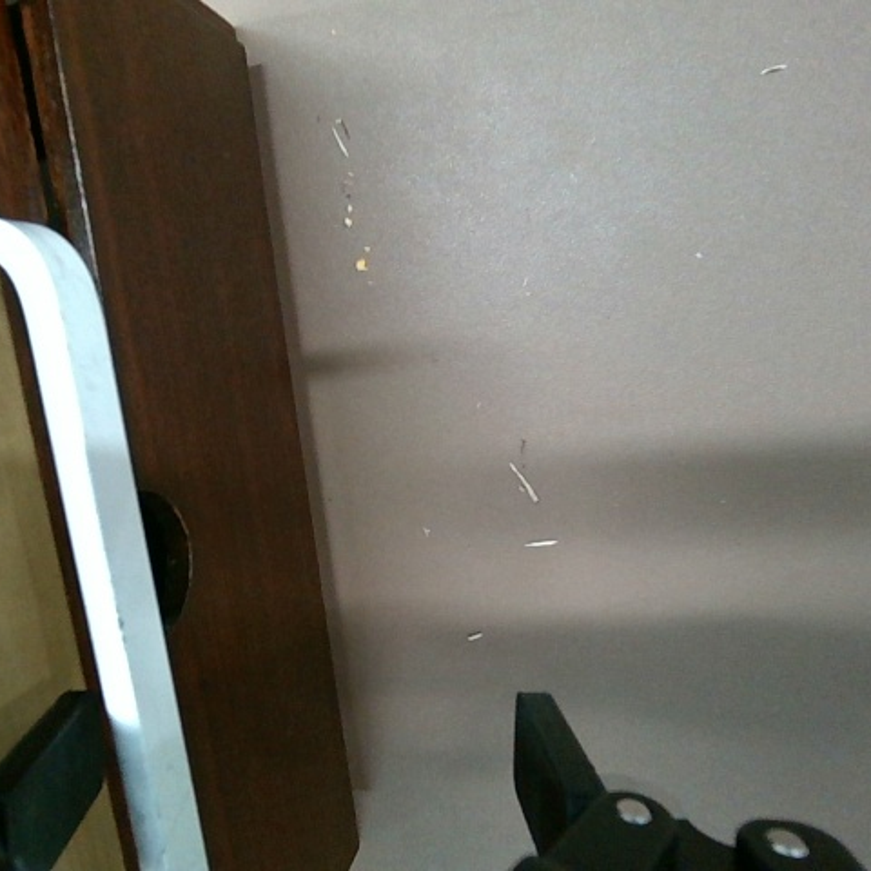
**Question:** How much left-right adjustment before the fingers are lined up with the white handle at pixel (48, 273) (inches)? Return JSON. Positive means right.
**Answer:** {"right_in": -1.7}

